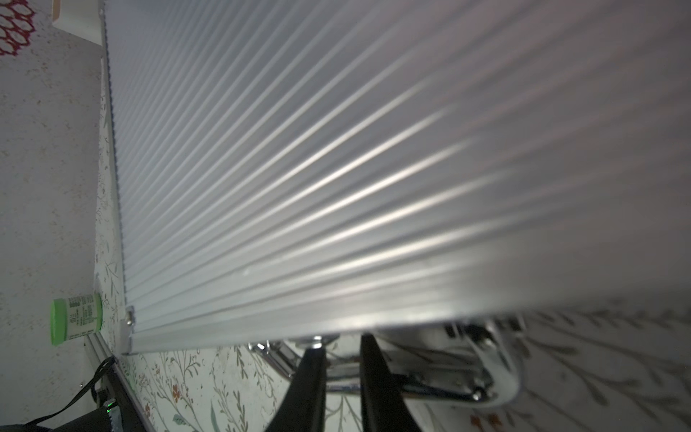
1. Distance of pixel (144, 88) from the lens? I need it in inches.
Somewhere near 4.3 inches.
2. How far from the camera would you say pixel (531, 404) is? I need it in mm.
Depth: 76 millimeters.
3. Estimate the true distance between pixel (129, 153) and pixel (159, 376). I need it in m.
Straight line: 0.260 meters.
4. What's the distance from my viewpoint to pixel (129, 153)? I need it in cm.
It's roughly 11.9 centimeters from the lens.
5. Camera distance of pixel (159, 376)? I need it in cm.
About 26.3 centimeters from the camera.
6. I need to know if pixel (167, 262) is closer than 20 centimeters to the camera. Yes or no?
Yes.
